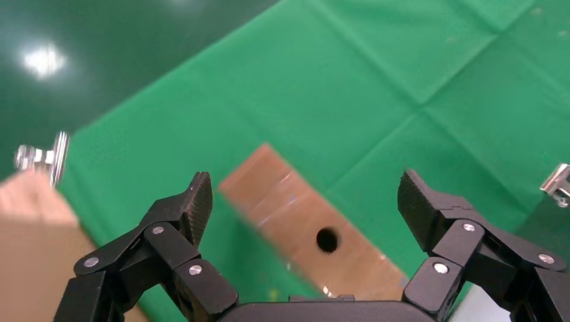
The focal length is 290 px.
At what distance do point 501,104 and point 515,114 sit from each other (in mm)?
33

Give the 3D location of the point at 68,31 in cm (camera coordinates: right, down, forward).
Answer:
(-33.4, -20.6, 44.6)

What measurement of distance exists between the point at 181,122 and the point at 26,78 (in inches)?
8.98

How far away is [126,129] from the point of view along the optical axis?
17.03 inches

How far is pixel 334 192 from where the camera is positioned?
18.37 inches

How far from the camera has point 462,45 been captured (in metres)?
0.567

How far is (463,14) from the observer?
583mm

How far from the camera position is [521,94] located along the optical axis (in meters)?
0.565

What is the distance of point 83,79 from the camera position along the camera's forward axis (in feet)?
1.428

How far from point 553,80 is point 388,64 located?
35.6 cm

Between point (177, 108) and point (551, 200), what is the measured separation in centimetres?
66.8

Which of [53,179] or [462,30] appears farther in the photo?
[462,30]

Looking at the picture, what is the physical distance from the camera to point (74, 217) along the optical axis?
40.0 centimetres

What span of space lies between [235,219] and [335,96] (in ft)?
0.861

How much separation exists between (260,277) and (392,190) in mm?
251

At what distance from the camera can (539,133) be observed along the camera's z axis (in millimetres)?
550

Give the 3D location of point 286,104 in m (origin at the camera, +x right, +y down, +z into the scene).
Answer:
(0.000, -0.098, 0.482)

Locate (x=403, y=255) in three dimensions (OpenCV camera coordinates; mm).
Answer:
(188, 145, 464)

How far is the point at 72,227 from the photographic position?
398mm
